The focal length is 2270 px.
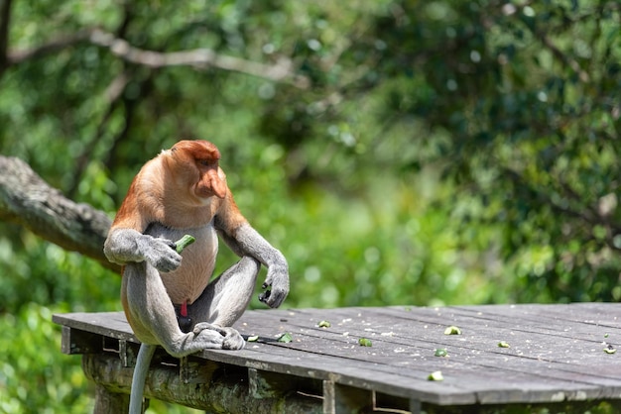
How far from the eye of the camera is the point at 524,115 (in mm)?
14969

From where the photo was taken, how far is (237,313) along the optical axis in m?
9.05

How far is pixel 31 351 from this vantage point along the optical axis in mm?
15734

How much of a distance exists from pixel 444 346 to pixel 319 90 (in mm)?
9155

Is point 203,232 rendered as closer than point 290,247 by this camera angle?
Yes

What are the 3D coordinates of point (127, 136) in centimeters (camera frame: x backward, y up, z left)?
(-2292, 72, 185)

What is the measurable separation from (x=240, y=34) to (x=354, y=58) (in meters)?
1.40

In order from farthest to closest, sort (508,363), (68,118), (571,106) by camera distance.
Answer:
(68,118), (571,106), (508,363)

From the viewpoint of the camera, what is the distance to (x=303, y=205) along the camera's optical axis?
2673 centimetres

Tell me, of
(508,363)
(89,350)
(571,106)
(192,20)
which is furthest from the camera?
(192,20)

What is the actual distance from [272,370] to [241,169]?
47.1ft

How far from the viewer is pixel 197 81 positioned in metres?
22.7

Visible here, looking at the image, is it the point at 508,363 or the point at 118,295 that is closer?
the point at 508,363

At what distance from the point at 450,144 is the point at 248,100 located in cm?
580

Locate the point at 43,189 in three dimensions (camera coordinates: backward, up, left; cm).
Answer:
(-1254, 10, 148)

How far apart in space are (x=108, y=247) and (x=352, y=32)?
10844 mm

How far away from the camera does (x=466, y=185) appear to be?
16.6 meters

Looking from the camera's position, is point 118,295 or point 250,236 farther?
point 118,295

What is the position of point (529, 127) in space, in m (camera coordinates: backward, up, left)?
(-15.05, 0.53, -1.45)

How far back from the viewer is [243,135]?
2362cm

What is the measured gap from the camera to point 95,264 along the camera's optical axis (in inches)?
677

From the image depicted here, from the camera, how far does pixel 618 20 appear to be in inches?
587

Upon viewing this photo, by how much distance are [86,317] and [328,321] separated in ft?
3.87
